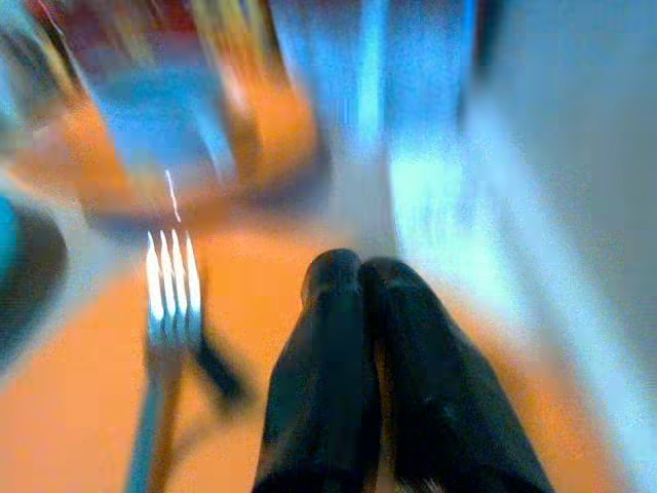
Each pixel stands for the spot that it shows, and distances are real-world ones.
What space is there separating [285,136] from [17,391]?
183 millimetres

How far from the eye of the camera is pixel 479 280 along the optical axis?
0.214 meters

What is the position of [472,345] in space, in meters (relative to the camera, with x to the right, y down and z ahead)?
(0.024, 0.017, 0.069)

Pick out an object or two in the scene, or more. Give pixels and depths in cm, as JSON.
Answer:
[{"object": "fork", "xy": [165, 308], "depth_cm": 18.8}]

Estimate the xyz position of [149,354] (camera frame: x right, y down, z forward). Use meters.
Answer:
(-0.074, 0.047, 0.172)

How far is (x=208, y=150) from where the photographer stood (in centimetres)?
22.2

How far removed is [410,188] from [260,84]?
136 mm

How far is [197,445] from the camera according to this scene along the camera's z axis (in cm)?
14.6

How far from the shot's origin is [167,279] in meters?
0.197

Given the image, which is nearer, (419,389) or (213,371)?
(419,389)

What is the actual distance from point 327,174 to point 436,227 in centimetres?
9.9

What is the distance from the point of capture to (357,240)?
0.245m

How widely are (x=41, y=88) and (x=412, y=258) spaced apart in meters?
0.404

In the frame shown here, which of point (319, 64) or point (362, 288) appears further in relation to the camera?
point (319, 64)

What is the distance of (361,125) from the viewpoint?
0.312 meters

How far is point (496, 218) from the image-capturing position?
0.766 ft

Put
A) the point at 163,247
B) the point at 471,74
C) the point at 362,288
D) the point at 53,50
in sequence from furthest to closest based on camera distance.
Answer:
1. the point at 53,50
2. the point at 471,74
3. the point at 163,247
4. the point at 362,288

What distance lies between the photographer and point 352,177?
308 millimetres
